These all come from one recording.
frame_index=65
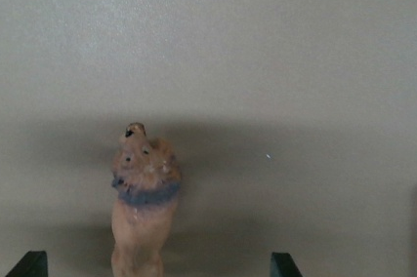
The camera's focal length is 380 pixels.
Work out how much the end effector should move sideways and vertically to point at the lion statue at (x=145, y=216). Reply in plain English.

It needs 8 millimeters to the left and 13 millimeters up.

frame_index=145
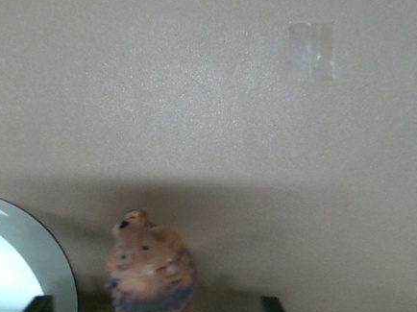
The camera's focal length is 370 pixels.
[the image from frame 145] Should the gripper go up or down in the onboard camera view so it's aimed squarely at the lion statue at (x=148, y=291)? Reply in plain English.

It's up.

